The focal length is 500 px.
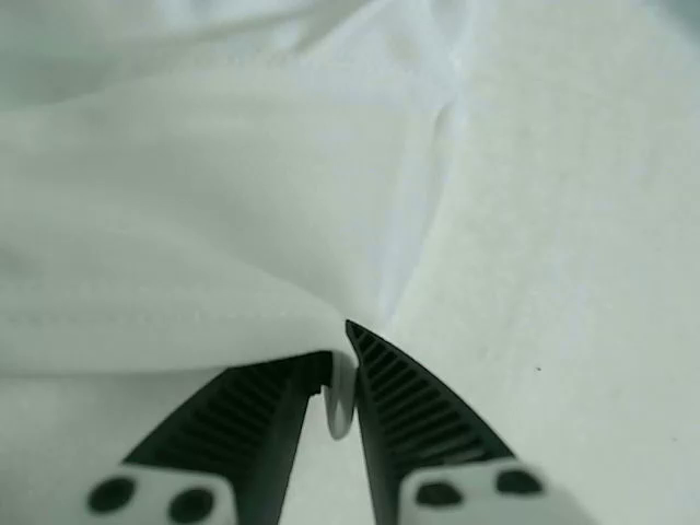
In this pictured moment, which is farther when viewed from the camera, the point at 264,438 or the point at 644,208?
the point at 644,208

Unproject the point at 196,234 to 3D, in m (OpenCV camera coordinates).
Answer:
(-0.039, -0.006, 0.131)

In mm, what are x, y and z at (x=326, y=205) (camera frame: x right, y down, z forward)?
(-5, -14, 134)

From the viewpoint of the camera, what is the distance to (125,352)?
5.07 inches

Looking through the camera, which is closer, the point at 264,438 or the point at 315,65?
the point at 264,438

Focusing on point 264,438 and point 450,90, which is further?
point 450,90

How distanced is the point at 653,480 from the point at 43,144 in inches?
7.88

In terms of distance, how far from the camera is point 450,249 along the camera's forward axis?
0.446 feet

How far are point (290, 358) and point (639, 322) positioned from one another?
0.11m

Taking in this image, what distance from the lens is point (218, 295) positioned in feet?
0.44

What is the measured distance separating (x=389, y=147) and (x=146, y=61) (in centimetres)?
6.4

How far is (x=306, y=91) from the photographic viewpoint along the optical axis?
0.13 metres

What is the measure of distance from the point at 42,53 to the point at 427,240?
104mm

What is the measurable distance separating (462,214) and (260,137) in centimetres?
5.8

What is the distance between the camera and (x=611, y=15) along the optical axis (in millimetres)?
141

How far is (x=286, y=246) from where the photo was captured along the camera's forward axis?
0.442 feet

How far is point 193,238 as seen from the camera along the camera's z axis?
13.1 cm

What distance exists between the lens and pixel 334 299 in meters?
0.14

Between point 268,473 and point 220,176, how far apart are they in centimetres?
7.2

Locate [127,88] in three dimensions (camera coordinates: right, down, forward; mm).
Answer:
(-53, -41, 122)

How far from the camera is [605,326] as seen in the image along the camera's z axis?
0.15 m
